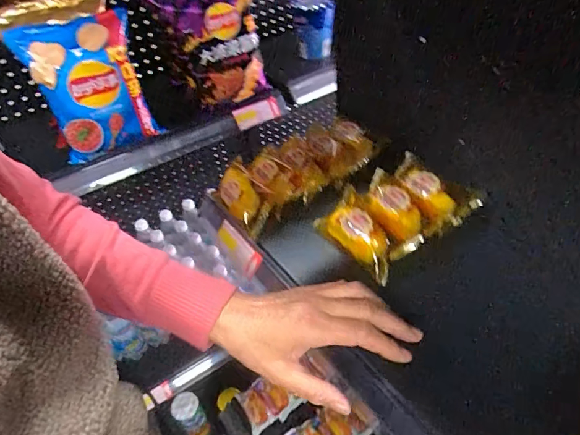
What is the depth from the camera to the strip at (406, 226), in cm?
48.6
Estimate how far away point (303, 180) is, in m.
0.53
